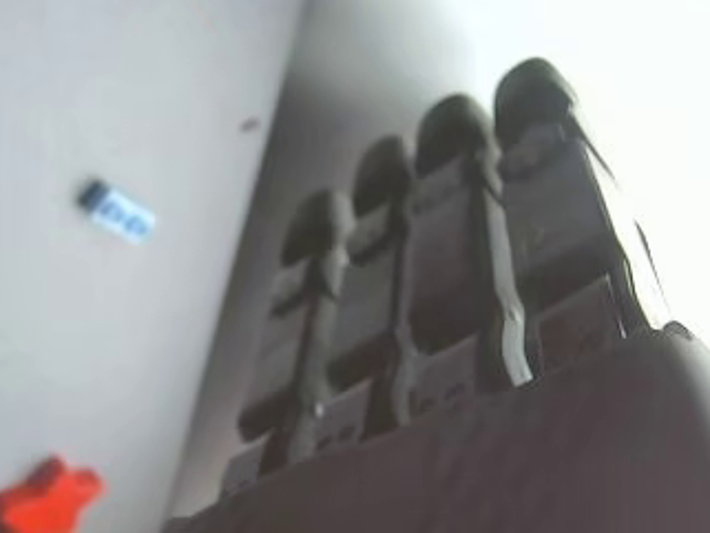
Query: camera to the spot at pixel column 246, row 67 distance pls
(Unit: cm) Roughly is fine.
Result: 31 centimeters.
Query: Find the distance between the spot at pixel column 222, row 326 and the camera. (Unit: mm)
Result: 407 millimeters.
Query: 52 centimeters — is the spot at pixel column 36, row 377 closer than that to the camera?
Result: Yes.
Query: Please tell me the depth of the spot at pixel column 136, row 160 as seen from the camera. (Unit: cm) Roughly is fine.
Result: 30 centimeters.
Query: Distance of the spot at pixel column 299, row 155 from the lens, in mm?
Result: 356 millimeters.
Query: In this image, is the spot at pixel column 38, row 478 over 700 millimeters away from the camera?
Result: No.
